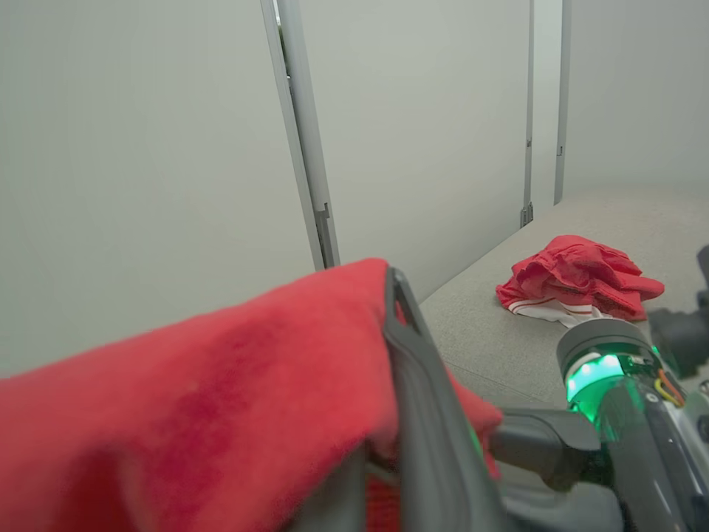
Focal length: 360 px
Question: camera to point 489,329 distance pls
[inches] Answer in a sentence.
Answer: I'd estimate 20.4 inches.

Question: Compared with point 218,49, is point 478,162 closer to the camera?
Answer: Nope

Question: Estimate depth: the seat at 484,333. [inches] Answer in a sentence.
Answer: It's 20.3 inches away.

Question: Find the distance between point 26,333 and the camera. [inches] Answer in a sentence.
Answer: Point 26,333 sits about 19.5 inches away.

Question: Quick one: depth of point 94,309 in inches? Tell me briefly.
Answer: Somewhere near 21.4 inches.

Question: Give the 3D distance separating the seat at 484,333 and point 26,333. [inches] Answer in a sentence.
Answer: My estimate is 24.4 inches.

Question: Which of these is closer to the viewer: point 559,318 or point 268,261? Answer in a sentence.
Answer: Point 559,318 is closer to the camera.

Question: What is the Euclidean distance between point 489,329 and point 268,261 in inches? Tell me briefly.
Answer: About 17.0 inches, straight-line.

